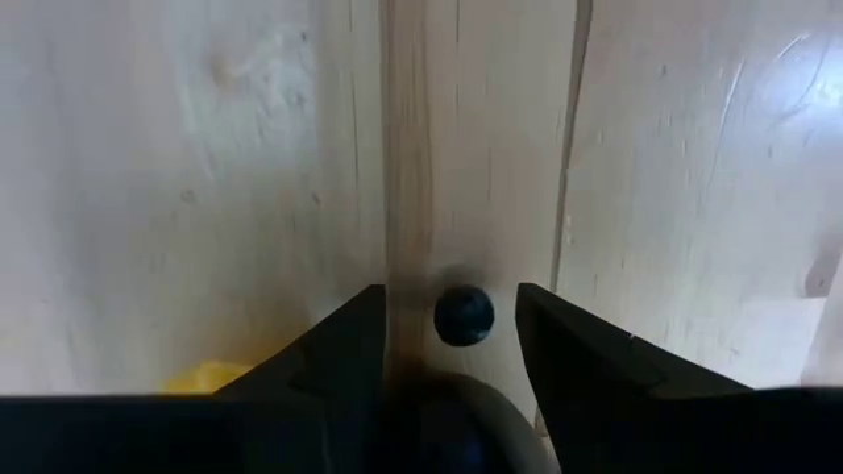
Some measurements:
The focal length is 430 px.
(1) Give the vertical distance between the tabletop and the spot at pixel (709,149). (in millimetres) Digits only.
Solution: 0
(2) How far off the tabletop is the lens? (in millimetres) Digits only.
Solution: 101
